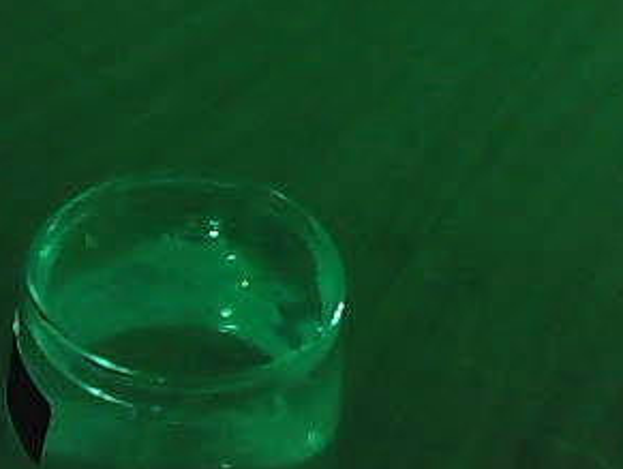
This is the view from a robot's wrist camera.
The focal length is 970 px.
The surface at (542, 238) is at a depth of 57 centimeters.
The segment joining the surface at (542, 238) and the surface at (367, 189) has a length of 11 centimeters.
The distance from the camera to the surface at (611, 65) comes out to 74 centimeters.
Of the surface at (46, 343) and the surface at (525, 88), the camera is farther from the surface at (525, 88).
